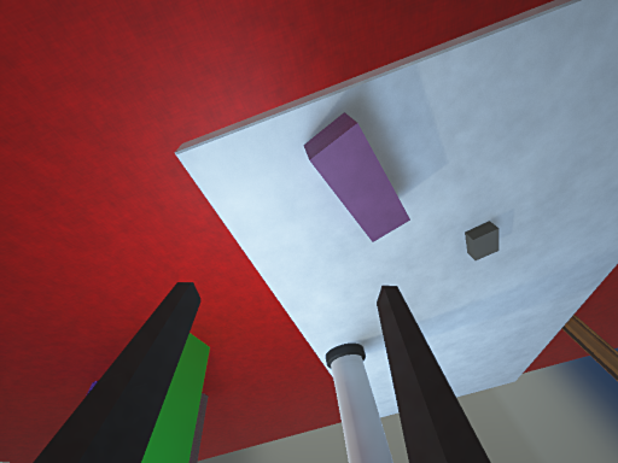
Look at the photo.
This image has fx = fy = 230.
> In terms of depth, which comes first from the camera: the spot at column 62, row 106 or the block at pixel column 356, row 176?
the block at pixel column 356, row 176
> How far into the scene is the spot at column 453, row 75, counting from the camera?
205 millimeters
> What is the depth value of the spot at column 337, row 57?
753 millimeters
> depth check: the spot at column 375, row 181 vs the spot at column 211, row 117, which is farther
the spot at column 211, row 117
